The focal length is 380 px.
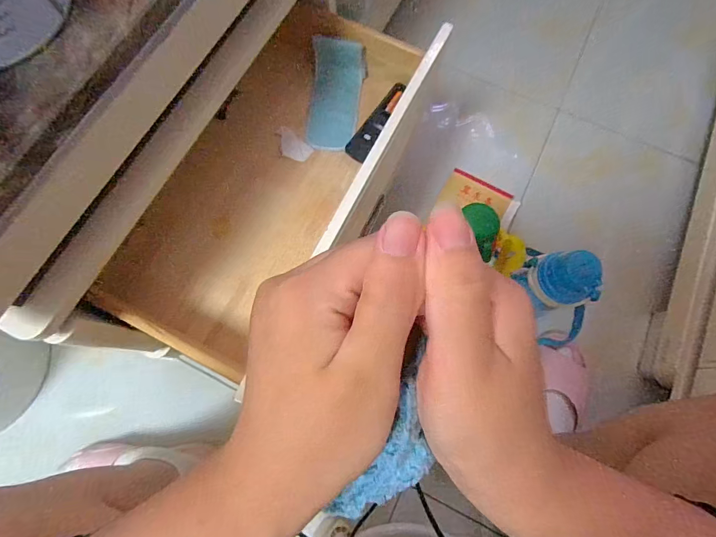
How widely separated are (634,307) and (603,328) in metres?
0.07

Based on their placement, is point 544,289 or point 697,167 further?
point 697,167

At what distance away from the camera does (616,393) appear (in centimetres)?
67.5

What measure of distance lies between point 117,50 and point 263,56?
362 mm

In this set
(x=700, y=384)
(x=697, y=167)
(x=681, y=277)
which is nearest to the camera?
(x=700, y=384)

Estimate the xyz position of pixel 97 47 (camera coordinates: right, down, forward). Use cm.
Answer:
(-19.3, -16.3, 27.7)

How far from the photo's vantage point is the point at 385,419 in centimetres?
12.9

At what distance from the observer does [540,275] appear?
0.56 metres

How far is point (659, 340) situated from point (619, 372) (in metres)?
0.09

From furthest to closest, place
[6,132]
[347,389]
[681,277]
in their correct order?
[681,277]
[6,132]
[347,389]

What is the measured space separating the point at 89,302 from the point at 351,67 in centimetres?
47.8

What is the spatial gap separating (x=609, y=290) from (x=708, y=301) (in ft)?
0.68

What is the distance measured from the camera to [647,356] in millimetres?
631

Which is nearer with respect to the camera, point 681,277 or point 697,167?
point 681,277

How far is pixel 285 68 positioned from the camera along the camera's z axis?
612 mm

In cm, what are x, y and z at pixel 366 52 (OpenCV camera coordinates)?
(1.3, -33.6, 58.3)

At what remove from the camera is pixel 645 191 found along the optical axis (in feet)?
2.63

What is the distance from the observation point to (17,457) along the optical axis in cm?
59.4

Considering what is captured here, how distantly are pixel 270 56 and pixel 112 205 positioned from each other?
0.37 meters

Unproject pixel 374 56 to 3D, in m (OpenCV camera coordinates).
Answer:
(0.025, -0.332, 0.588)

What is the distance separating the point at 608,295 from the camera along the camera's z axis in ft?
2.53

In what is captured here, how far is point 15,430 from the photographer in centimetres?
59.4
